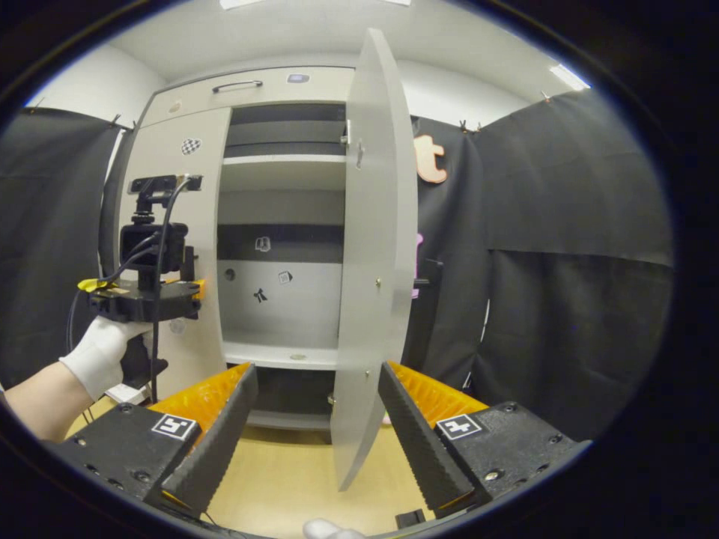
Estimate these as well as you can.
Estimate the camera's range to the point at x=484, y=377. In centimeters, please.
98.0 centimeters
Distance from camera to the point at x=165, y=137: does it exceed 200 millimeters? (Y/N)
Y
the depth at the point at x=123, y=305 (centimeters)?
14.7 centimeters
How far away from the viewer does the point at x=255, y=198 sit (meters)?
0.598 meters
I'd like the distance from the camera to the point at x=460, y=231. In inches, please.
40.2 inches
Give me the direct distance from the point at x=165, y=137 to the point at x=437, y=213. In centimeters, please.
100.3 centimeters
